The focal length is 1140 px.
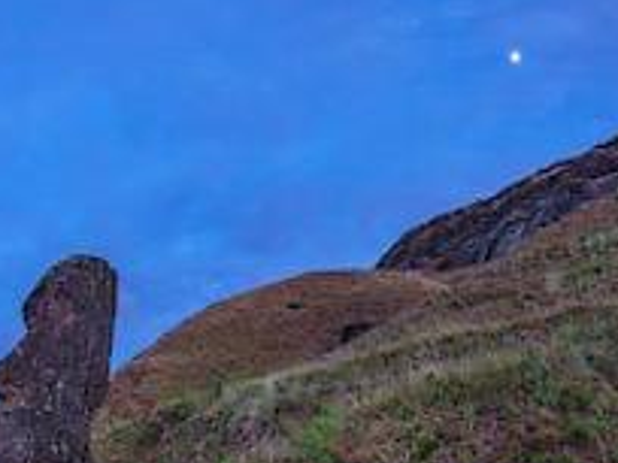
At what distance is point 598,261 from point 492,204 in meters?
41.7

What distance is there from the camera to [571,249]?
3779 centimetres

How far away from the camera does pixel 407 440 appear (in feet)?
45.3

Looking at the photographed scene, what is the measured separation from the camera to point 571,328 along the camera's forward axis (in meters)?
21.5

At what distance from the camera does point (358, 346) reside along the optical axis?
32.1m

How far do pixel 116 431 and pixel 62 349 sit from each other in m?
12.5

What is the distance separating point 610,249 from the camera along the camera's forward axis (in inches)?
1378

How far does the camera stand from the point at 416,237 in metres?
79.1

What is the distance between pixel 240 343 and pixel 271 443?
2420cm

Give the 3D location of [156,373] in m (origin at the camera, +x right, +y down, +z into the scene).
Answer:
(-4.50, 4.68, 40.48)

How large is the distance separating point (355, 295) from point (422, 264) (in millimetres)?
25618

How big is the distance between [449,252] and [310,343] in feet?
97.7

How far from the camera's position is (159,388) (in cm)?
3892

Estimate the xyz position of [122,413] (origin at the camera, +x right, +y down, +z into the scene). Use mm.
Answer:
(-4967, 5357, 36560)

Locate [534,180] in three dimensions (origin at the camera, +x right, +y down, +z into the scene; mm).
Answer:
(14764, -3538, 75508)

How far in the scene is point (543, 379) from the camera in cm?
1477

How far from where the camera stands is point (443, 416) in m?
14.3
